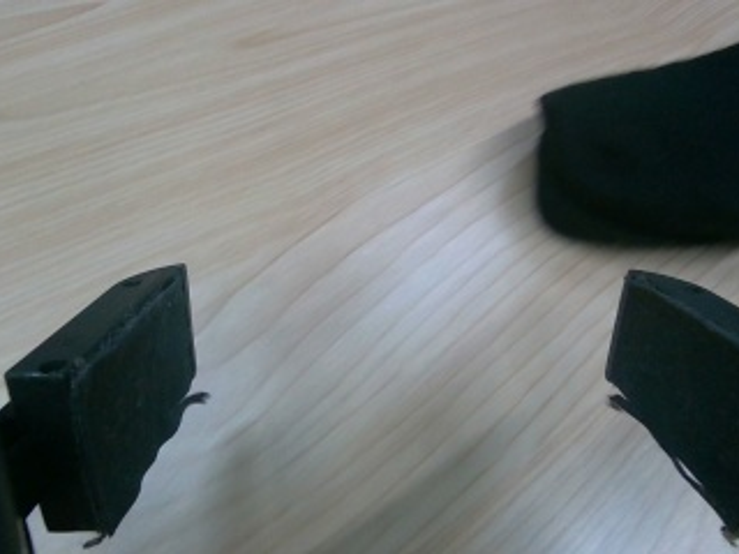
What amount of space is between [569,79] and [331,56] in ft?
0.316

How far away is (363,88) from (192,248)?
92 mm

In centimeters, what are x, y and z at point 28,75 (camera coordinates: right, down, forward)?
(-12.4, -7.4, 17.6)

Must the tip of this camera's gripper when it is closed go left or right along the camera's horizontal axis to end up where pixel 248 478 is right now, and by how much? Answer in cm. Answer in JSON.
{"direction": "left", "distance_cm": 3.5}

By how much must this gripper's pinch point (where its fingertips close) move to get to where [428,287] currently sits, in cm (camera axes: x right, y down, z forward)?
(1.0, -0.4, 3.2)

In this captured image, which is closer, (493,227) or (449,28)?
(493,227)

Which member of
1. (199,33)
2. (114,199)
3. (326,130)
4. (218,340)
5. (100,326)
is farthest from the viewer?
(199,33)

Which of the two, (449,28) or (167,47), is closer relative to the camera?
(167,47)

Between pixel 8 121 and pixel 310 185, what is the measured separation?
10.5 cm

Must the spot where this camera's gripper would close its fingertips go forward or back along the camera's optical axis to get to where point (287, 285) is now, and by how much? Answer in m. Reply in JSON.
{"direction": "forward", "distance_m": 0.027}

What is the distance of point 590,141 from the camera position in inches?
6.27

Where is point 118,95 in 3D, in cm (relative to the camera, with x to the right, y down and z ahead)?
(-8.9, -6.5, 17.4)

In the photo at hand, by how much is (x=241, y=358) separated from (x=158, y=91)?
4.36 inches

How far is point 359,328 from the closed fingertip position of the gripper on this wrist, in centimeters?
2.6

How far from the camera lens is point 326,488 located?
113mm

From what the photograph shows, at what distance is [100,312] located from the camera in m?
0.075

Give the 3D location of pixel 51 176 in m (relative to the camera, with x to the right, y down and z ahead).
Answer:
(-0.099, -0.031, 0.152)

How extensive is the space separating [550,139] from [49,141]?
0.163 m

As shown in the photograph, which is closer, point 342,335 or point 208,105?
point 342,335

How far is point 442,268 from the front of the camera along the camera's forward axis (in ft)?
0.488

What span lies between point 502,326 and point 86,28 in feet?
0.638

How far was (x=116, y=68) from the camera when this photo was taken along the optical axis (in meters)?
0.182

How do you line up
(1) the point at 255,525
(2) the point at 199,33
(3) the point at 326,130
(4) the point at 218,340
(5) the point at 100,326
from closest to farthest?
(5) the point at 100,326, (1) the point at 255,525, (4) the point at 218,340, (3) the point at 326,130, (2) the point at 199,33

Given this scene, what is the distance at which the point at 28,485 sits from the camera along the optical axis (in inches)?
2.44

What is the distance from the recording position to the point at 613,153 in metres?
0.158

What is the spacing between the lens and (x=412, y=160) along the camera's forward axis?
171 millimetres

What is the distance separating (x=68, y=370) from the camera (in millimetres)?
60
